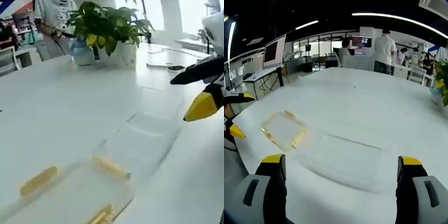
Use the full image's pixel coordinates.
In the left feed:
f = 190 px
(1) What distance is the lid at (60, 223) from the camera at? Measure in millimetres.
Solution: 182 millimetres.
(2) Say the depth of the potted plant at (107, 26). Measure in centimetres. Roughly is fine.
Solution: 75 centimetres.
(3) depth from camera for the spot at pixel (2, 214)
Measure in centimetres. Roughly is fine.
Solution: 18 centimetres.
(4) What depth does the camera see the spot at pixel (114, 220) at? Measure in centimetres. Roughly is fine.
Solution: 19 centimetres.
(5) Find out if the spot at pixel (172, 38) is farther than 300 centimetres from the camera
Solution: Yes.
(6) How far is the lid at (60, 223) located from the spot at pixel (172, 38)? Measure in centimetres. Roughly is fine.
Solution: 432 centimetres.
